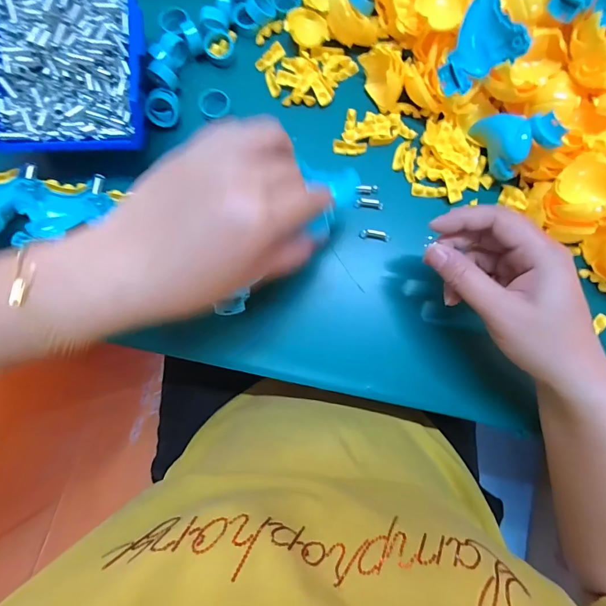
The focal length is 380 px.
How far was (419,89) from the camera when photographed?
12.42 inches

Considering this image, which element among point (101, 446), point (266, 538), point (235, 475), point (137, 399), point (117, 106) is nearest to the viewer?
point (266, 538)

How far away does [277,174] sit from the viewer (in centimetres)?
20.4

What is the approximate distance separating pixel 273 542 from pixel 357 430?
15.9cm

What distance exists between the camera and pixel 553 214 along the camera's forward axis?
0.293 m

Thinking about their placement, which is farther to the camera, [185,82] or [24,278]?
[185,82]

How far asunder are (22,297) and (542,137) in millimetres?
351

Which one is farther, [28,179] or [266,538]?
[28,179]

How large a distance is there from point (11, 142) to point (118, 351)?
1.131 ft

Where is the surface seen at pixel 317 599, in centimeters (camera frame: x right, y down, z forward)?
(0.8, 14.3, 18.6)

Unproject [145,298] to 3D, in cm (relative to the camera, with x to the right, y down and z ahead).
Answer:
(-7.8, -0.2, 19.5)

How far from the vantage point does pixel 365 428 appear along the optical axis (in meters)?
0.357

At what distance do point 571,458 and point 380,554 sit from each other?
15.8 centimetres

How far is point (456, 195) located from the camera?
32.2cm

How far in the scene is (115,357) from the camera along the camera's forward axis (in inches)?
22.70

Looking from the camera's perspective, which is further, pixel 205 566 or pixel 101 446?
pixel 101 446

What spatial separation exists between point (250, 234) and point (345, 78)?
242 millimetres

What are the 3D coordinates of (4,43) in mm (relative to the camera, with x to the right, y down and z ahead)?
(-227, -200, 302)

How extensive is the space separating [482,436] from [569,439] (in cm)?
33.3

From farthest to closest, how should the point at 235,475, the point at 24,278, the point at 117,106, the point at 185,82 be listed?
the point at 185,82 > the point at 117,106 > the point at 235,475 > the point at 24,278

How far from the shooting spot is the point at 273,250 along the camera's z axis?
0.696 feet

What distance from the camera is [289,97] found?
33.6cm

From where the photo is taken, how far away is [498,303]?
0.725ft
